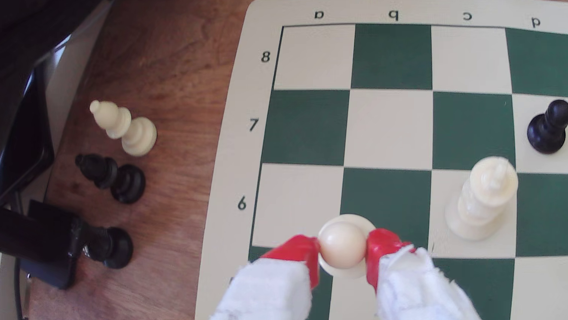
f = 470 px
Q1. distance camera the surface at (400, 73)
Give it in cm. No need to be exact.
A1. 20 centimetres

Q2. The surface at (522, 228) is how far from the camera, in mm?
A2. 165 millimetres

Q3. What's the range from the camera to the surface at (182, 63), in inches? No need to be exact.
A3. 9 inches

